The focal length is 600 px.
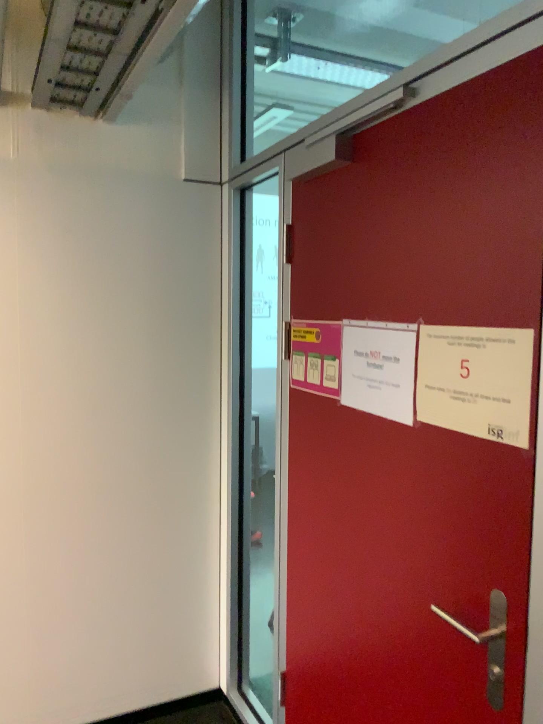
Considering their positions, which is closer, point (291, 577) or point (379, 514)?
point (379, 514)

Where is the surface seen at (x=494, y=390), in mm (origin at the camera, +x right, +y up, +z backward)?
(417, -67, -1117)

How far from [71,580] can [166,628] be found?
1.50 ft

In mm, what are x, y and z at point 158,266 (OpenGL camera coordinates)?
(-428, 337, -2299)

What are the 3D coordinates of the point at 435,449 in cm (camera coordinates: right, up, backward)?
(35, -20, -127)

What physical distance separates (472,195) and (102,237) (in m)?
1.45

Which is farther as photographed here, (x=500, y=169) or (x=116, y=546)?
(x=116, y=546)

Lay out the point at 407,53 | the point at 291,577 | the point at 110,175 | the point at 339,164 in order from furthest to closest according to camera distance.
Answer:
the point at 407,53 → the point at 110,175 → the point at 291,577 → the point at 339,164

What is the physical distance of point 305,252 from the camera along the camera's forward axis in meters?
1.79

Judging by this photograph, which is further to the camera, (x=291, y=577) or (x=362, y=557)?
(x=291, y=577)

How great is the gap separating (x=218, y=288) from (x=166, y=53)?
898 mm

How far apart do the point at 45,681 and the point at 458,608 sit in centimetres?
171

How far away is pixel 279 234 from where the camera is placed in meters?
1.91

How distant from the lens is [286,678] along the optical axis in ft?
6.47

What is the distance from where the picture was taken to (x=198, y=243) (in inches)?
93.0

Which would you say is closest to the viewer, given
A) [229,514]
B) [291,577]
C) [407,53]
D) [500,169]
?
[500,169]

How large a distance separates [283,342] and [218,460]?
0.72 meters

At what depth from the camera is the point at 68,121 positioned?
7.00ft

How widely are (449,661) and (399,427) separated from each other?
494 millimetres

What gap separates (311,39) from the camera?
3.03 metres

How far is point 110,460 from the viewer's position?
2.27m

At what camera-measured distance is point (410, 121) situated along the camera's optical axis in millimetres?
1327

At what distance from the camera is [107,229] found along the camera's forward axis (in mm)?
2205
